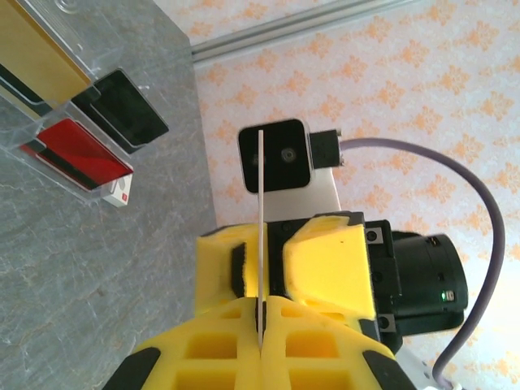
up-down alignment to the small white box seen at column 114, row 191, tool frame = 87 mm down
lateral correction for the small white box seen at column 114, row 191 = left
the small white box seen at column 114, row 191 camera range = 375 mm
